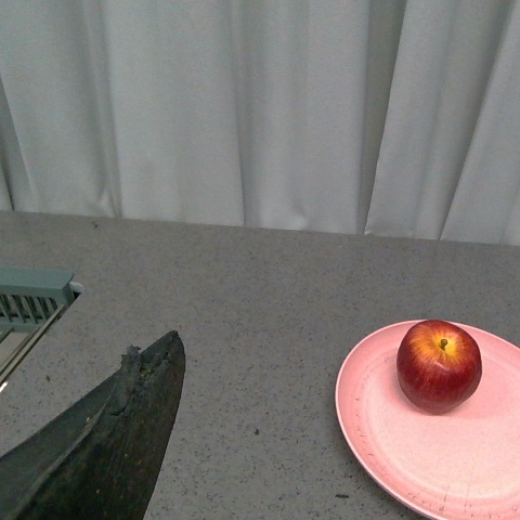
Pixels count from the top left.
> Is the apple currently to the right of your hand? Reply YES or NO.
YES
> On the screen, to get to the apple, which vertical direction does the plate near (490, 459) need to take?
up
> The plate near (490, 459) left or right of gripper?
right
